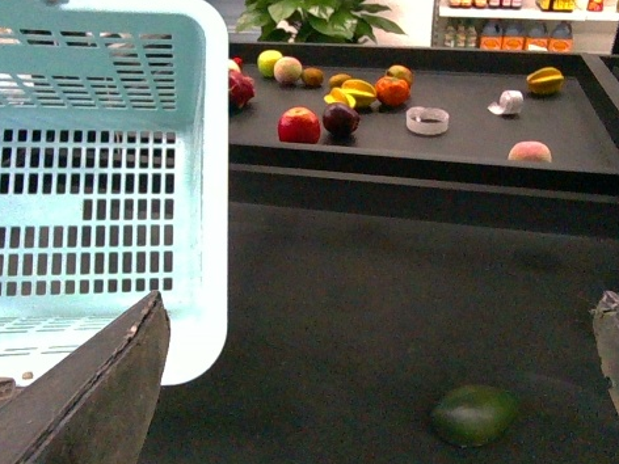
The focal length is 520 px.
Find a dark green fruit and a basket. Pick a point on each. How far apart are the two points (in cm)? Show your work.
Dark green fruit: pixel (474, 416), depth: about 51.7 cm
Basket: pixel (68, 109), depth: about 48.9 cm
Offset across the image: about 49.2 cm
Depth offset = 51.7 - 48.9 = 2.8 cm
Total distance = sqrt(offset across the image^2 + depth offset^2) = sqrt(49.2^2 + 2.8^2) = 49.3 cm
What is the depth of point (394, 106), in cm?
129.0
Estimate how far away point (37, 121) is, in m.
0.507
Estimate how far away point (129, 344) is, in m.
0.081
